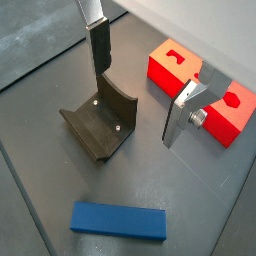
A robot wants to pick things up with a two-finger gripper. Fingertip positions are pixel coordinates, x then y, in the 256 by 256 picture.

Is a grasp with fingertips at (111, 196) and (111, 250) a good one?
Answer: Yes

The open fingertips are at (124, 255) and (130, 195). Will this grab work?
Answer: Yes

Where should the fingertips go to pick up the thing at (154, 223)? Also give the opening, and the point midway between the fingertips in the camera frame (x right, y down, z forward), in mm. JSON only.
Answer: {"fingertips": [[117, 246], [120, 200]], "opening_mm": 55, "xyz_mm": [-10, 117, 258]}

